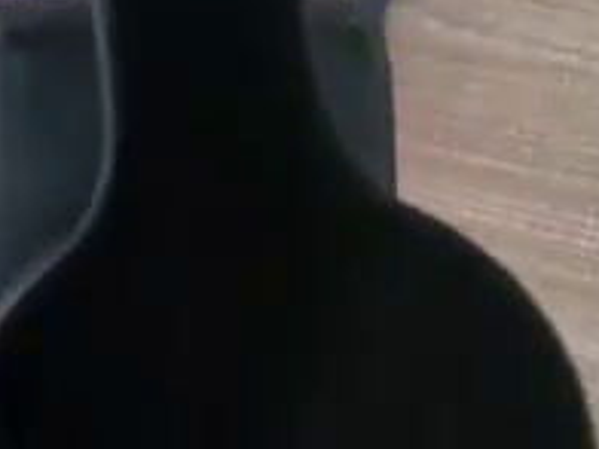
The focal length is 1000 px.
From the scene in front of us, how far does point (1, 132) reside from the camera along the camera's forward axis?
0.089 meters

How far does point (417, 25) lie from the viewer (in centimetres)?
29.1

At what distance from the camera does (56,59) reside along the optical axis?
0.295 feet

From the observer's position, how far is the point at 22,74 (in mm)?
90

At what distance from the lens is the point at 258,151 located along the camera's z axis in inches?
2.40

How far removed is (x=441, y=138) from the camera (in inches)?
11.35

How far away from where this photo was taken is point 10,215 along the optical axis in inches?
3.39

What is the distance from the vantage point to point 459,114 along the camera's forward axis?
287 mm

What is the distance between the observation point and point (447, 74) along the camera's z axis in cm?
28.8
